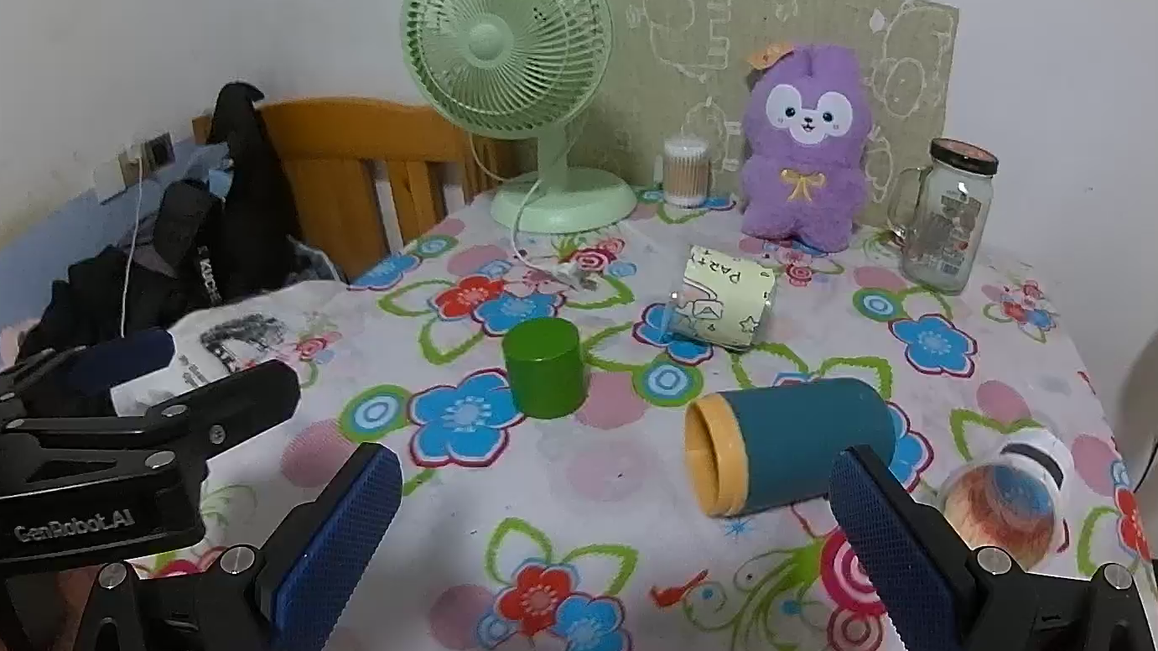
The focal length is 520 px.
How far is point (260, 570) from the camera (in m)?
0.061
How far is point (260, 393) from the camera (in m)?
0.122
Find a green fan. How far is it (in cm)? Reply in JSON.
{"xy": [508, 24], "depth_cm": 40.4}
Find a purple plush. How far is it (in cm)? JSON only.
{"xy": [807, 119], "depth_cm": 47.9}
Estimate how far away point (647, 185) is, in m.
0.677
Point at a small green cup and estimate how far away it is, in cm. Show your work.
Location: (545, 372)
Opposite edges: (537, 319), (551, 418)
Size in the image = sqrt((551 - 537)^2 + (418 - 319)^2) = 100 px
Real size: about 6.4 cm
Distance from the camera = focal length * real size / size in the image = 520 * 6.4 / 100 = 33.3 cm
